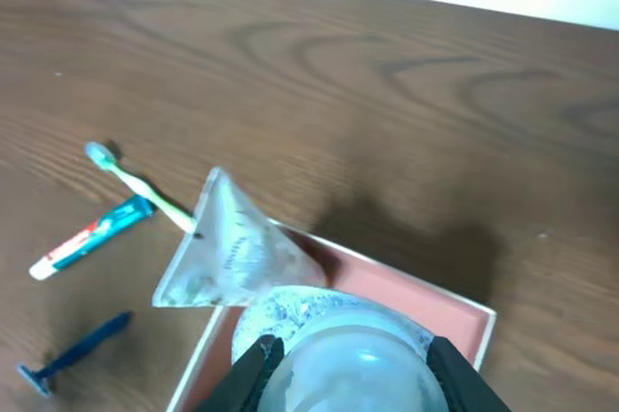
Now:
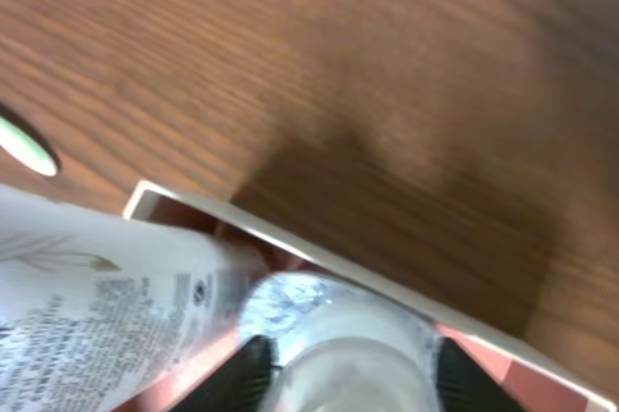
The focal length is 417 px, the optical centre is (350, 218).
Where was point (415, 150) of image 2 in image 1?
[405, 203]
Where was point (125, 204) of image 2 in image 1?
hidden
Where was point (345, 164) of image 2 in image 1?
[365, 214]
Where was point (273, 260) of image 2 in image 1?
[326, 271]
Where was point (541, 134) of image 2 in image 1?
[479, 187]
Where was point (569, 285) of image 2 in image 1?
[507, 274]
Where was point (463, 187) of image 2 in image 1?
[435, 221]
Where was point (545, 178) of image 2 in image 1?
[484, 211]
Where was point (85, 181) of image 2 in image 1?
hidden
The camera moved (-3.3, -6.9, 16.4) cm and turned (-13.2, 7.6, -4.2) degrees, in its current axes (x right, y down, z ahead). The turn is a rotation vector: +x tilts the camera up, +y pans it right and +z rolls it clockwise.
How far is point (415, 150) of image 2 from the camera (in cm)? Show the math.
In image 1: (405, 203)
Lens distortion: small
With the camera's turn undone = (405, 203) rotated by (13.2, -7.6, 4.2) degrees = (355, 107)
Disparity in x = 355 - 415 = -60 px
Pixels from centre = 355 - 350 = 5 px
Depth = (focal length * move right - pixels from centre * move ahead) / disparity = (417 * (-3.3) - 5 * 16.4) / (-60) = (-1376.1 - 82) / (-60) = -1458.1 / (-60) = 24.3 cm
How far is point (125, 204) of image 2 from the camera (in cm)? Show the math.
In image 1: hidden, so can't triangulate
Depth by eye ≈ 25.0 cm
